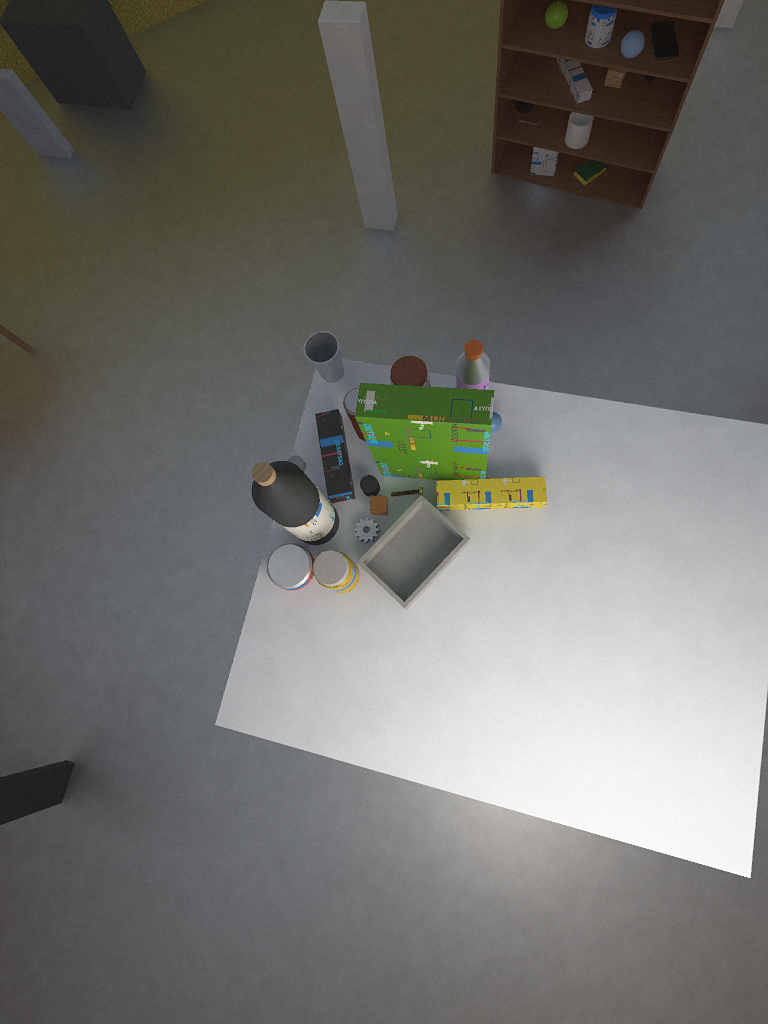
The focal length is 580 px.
the can at (290, 566) or the box at (426, 430) farther away: the can
line length the can at (290, 566) to the bottle at (294, 502): 22.7 cm
viewer distance to the bottle at (294, 502): 86.1 cm
nearer to lens (the gear at (367, 525) / the spot at (512, 202)): the gear at (367, 525)
lens-to-spot at (183, 352) distance: 233.6 cm
the spot at (656, 549) depth (from camera): 101.1 cm
